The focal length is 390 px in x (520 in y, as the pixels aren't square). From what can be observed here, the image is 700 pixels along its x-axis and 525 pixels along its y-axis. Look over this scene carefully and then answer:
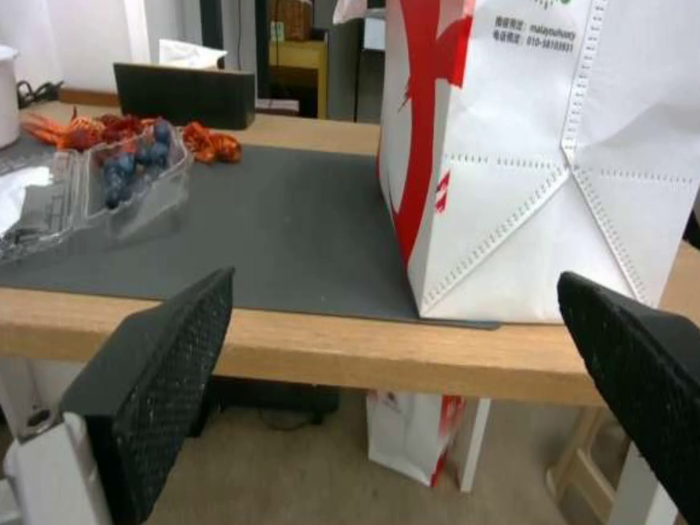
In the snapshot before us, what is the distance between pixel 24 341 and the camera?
0.281 meters

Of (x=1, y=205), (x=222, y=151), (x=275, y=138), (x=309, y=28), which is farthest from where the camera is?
(x=309, y=28)

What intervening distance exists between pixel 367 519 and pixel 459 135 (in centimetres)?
99.0

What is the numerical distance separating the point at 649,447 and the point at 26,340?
1.155 feet

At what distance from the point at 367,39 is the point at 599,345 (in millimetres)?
2514

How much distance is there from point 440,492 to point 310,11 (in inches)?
84.12

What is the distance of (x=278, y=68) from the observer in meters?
2.370

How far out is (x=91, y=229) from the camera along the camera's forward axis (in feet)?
1.158

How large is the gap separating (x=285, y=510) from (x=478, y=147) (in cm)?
100.9

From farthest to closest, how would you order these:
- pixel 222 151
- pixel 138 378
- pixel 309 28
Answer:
1. pixel 309 28
2. pixel 222 151
3. pixel 138 378

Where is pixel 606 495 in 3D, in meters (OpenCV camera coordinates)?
(0.678, 0.463, 1.014)

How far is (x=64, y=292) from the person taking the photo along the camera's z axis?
30.9 centimetres

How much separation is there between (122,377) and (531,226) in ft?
0.891

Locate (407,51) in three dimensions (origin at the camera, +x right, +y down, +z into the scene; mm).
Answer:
(47, -130, 320)

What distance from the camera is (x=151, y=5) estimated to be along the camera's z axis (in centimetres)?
86.2

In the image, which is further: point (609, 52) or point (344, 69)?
point (344, 69)

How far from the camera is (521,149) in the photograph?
0.260m

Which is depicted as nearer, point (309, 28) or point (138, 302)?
point (138, 302)

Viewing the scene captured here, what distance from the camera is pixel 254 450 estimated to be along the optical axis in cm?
119.4

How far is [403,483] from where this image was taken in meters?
1.138

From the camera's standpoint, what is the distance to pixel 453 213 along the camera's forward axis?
0.888 feet

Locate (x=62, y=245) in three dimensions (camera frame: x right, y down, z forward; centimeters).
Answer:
(-25.0, -1.1, 34.8)

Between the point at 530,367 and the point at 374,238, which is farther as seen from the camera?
the point at 374,238
